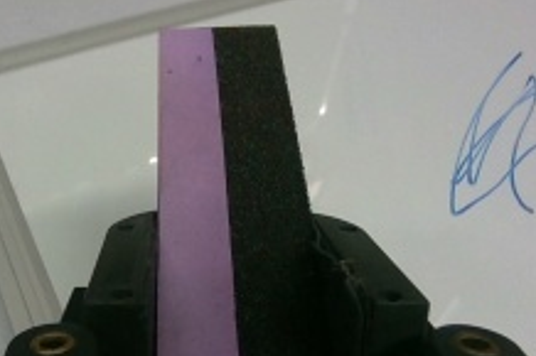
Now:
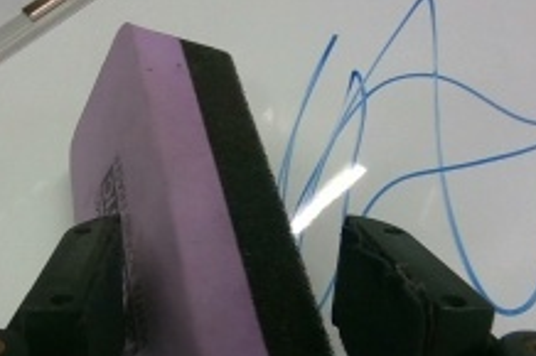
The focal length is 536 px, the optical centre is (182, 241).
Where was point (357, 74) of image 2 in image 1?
[533, 78]
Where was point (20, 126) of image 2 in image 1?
[292, 41]
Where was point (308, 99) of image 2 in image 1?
[497, 83]
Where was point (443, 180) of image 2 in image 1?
out of view
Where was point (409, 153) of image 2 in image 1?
out of view
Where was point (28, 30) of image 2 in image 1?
out of view
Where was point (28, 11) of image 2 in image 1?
out of view
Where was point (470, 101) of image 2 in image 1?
out of view
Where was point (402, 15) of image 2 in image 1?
out of view
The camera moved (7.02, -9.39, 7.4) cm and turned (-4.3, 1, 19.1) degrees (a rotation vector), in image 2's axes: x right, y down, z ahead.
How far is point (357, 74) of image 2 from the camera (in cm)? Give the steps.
In image 1: (533, 78)
Lens distortion: small
Corrected for the turn = (533, 78) rotated by (4.3, -1, -19.1) degrees = (451, -73)
Parallax in y = -73 - 74 = -147 px
Pixels from centre = -73 - 241 = -314 px
Depth = (focal length * move down - pixels from centre * move ahead) / parallax = (536 * (-9.39) - (-314) * 7.4) / (-147) = (-5033.04 - (-2323.6)) / (-147) = -2709.44 / (-147) = 18.4 cm
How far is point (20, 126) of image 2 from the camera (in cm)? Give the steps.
In image 1: (292, 41)
Lens distortion: small
Corrected for the turn = (292, 41) rotated by (4.3, -1, -19.1) degrees = (206, -30)
Parallax in x = 206 - 20 = 186 px
Pixels from centre = 206 - 182 = 24 px
Depth = (focal length * move right - pixels from centre * move ahead) / parallax = (536 * 7.02 - 24 * 7.4) / 186 = (3762.72 - 177.6) / 186 = 3585.12 / 186 = 19.3 cm
